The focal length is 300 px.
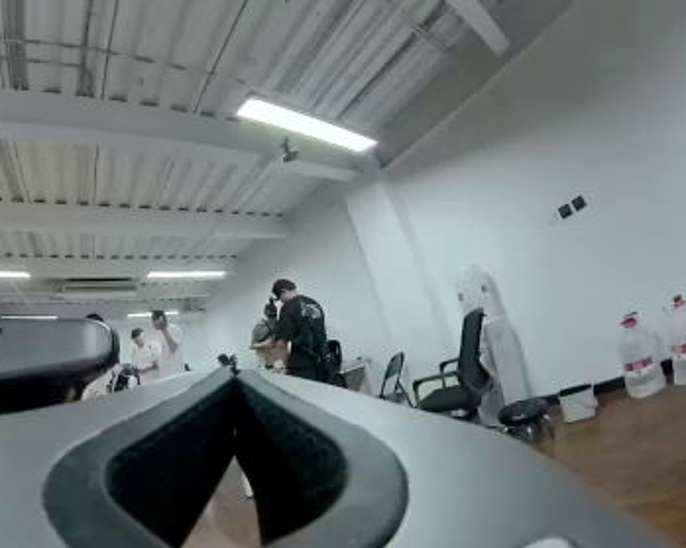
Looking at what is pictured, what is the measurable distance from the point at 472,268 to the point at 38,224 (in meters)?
4.074

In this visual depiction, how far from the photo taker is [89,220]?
2.273 m

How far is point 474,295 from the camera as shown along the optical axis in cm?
242.0

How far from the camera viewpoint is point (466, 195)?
251.2 cm

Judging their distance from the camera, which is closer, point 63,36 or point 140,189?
point 63,36

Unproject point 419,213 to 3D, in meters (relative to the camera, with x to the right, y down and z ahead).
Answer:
(0.723, -0.547, 2.816)

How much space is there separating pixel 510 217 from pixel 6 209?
15.184ft

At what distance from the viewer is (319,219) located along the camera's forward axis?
3.670 m

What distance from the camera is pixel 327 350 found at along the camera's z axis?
228.3 centimetres

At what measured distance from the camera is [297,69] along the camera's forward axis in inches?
73.55

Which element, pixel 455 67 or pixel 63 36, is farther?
pixel 455 67

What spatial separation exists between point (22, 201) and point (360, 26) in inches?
139.79

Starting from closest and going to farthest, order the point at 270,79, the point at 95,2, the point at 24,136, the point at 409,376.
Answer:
the point at 95,2 → the point at 24,136 → the point at 270,79 → the point at 409,376

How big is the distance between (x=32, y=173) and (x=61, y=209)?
1.847ft

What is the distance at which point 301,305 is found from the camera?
2294mm

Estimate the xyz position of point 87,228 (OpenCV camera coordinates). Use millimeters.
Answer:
(-2603, -405, 2269)

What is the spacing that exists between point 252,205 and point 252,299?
1.602 meters

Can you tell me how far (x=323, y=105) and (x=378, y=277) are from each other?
171.3cm

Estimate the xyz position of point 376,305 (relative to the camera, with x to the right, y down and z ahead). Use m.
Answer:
(0.346, 0.323, 3.195)

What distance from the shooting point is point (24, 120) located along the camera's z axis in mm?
923

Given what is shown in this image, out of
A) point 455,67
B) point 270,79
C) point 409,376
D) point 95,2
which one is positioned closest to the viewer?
point 95,2

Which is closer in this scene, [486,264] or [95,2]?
[95,2]

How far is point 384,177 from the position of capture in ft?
9.748
